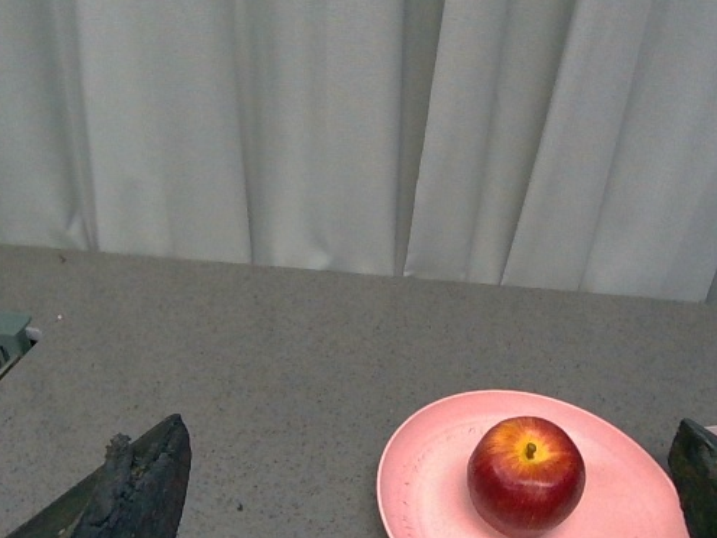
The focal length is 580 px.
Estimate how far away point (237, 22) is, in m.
0.606
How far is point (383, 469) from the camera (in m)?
0.430
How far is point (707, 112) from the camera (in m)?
0.615
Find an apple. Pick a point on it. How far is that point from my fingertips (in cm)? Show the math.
Where the fingertips would meet: at (430, 436), depth ≈ 10.2 cm
Apple: at (525, 470), depth ≈ 38.2 cm
Ahead = object depth - fingertip depth = 38.2 - 10.2 = 28.0 cm
Right of the fingertips ≈ 9.1 cm
Down from the fingertips ≈ 7.4 cm
Total distance = √(ahead² + right² + down²) = √(28.0² + 9.1² + 7.4²) = 30.4 cm
